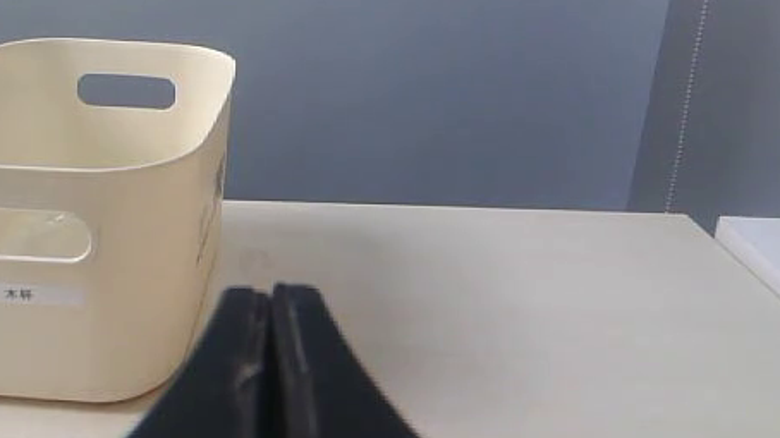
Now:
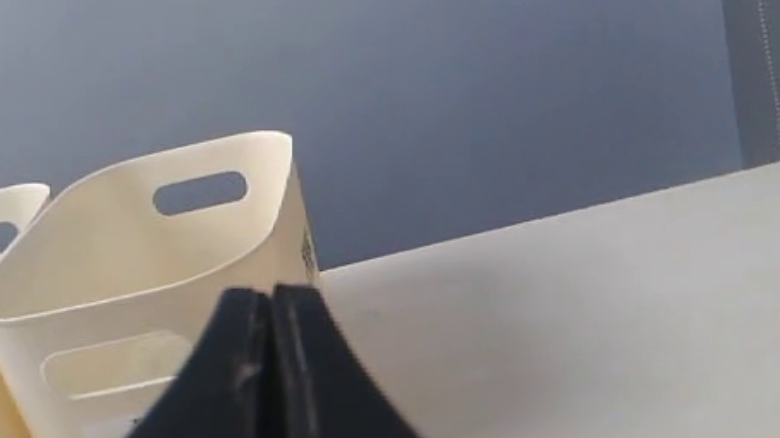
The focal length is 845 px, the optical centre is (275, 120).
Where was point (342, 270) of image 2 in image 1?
[245, 204]
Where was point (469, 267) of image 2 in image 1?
[365, 233]
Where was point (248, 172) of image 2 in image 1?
[181, 85]
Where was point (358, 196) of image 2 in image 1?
[271, 139]
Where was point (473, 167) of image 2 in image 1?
[387, 142]
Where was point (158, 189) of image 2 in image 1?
[86, 76]
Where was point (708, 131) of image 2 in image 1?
[608, 170]
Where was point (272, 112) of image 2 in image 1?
[213, 34]
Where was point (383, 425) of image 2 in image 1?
on the gripper
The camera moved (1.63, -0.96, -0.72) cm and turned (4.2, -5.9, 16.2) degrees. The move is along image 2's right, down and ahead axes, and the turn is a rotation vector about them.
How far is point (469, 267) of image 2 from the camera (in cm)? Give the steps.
Same point in image 1: (365, 233)
Lens distortion: small
Corrected for the turn = (365, 233) rotated by (-4.2, 5.9, -16.2) degrees = (493, 256)
Shift in x = 493 - 469 = 24 px
Pixels from centre = 493 - 275 = 218 px
Depth = (focal length * move right - pixels from centre * move ahead) / shift = (845 * 1.63 - 218 * (-0.72)) / 24 = (1377.35 - (-156.96)) / 24 = 1534.31 / 24 = 63.9 cm
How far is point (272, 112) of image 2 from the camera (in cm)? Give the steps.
Same point in image 1: (213, 34)
Lens distortion: small
Corrected for the turn = (213, 34) rotated by (-4.2, 5.9, -16.2) degrees = (286, 104)
Shift in x = 286 - 272 = 14 px
Pixels from centre = 286 - 275 = 11 px
Depth = (focal length * move right - pixels from centre * move ahead) / shift = (845 * 1.63 - 11 * (-0.72)) / 14 = (1377.35 - (-7.92)) / 14 = 1385.27 / 14 = 98.9 cm
